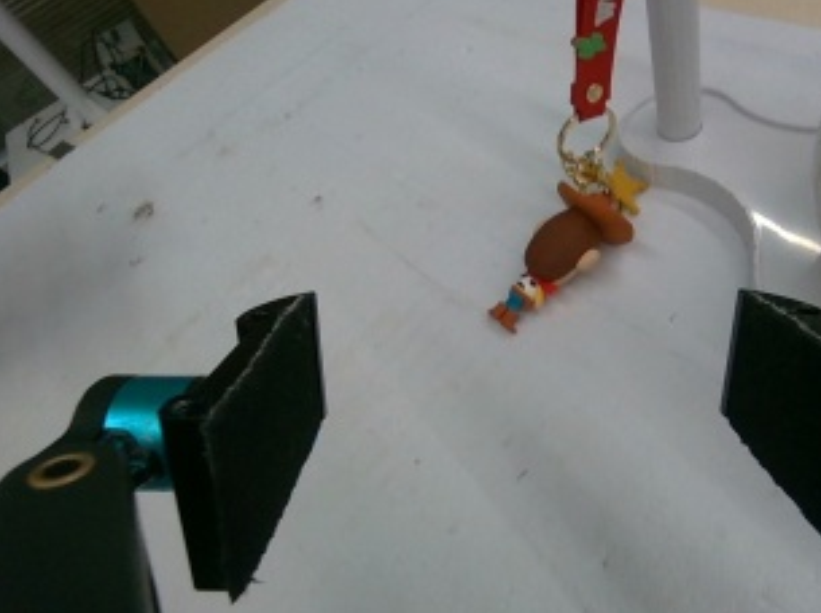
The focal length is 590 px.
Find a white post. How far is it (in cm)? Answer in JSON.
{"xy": [671, 38], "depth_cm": 23.8}
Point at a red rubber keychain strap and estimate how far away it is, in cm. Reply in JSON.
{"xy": [596, 87], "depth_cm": 24.0}
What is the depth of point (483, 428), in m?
0.234
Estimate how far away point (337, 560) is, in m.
0.219
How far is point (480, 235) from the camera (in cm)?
29.8
